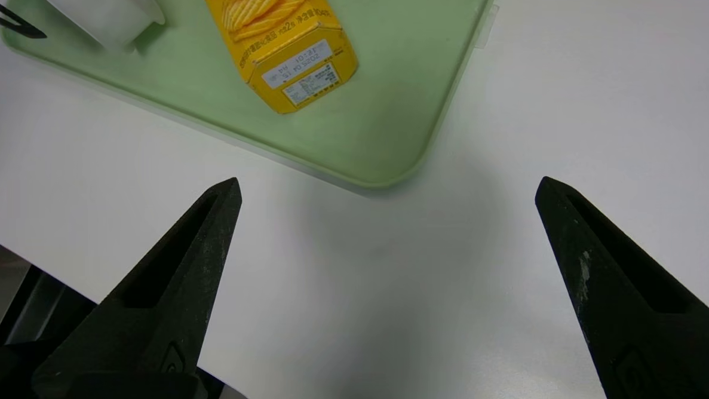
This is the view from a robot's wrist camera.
When the spot at pixel (167, 319) and the spot at pixel (266, 322) are compared by distance to the camera, the closer is the spot at pixel (167, 319).
Comparing the spot at pixel (294, 215) with the spot at pixel (226, 228), the nearer to the camera is the spot at pixel (226, 228).
The depth of the spot at pixel (278, 190) is 25.3cm.
Measured from the camera, the spot at pixel (434, 272) is 22.1cm away.
In the real scene, the spot at pixel (434, 272) and the spot at pixel (226, 228) are separated by 14.4cm, point to point.
